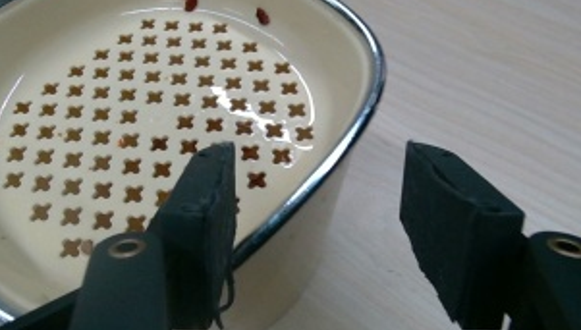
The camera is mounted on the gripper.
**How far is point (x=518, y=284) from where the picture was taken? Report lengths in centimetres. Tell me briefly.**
The depth of point (x=518, y=284) is 7 centimetres.

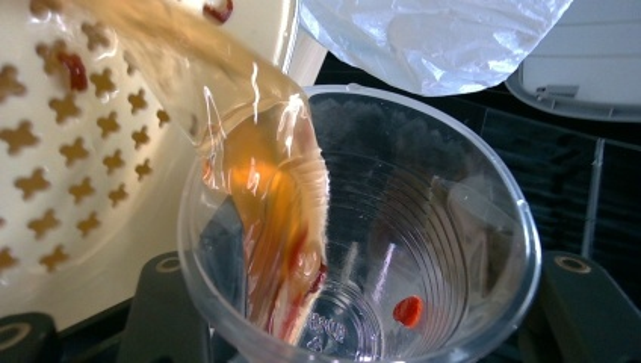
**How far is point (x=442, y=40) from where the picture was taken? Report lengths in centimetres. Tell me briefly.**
The depth of point (x=442, y=40) is 23 centimetres.

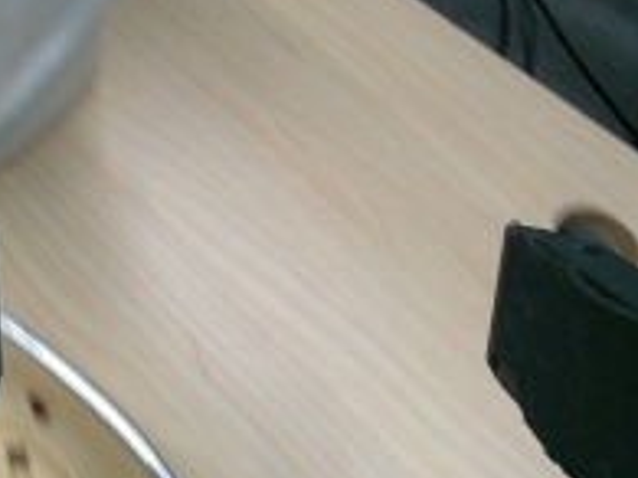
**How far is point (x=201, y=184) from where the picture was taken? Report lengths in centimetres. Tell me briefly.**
The depth of point (x=201, y=184) is 39 centimetres.

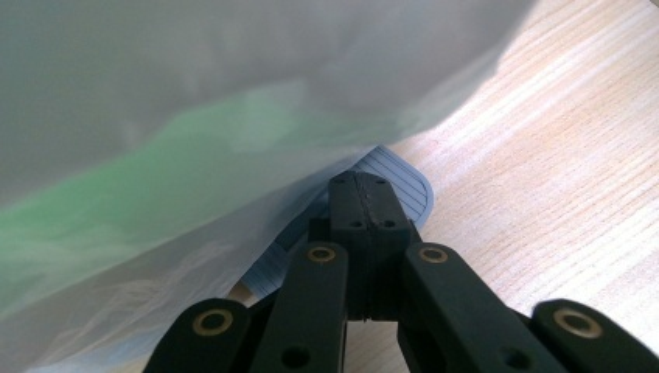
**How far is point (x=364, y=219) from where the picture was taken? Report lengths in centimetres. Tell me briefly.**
The depth of point (x=364, y=219) is 8 centimetres.

